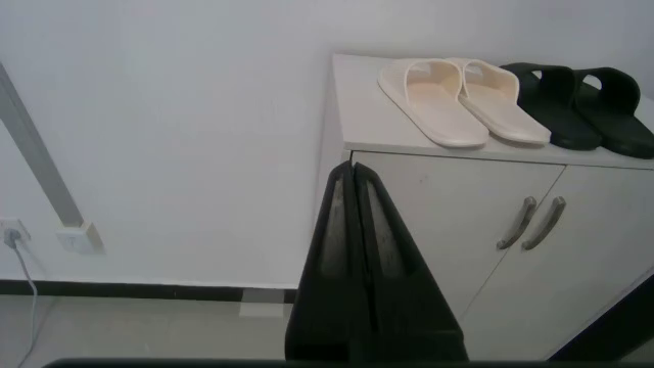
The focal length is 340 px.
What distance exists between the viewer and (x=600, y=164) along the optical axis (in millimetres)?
332

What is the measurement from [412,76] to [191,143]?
1.289 feet

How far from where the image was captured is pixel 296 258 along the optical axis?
0.779 m

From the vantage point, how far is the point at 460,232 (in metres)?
0.382

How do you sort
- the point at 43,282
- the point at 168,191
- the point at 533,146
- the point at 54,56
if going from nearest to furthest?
the point at 533,146
the point at 54,56
the point at 168,191
the point at 43,282

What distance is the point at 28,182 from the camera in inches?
23.85

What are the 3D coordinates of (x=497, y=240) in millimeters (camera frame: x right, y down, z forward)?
(209, 63, 397)

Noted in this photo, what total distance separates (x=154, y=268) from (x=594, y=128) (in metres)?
0.855

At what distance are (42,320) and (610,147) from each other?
1.121m

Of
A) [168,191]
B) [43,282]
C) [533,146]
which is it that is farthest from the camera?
[43,282]

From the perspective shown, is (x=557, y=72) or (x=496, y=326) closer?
(x=557, y=72)

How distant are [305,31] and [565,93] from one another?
0.347 metres

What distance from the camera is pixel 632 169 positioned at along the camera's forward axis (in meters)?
0.338

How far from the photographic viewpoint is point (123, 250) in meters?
0.736

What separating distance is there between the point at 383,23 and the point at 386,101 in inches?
7.16

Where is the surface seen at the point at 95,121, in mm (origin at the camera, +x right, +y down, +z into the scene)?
(-376, -111, 539)

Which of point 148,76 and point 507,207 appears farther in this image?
point 148,76

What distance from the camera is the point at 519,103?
1.239 ft

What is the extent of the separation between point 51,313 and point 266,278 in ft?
1.704

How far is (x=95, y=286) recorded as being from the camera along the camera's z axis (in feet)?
2.625

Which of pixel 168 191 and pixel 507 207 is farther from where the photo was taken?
pixel 168 191

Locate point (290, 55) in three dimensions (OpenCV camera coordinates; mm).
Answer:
(-51, -199, 495)

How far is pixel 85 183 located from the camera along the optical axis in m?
0.615
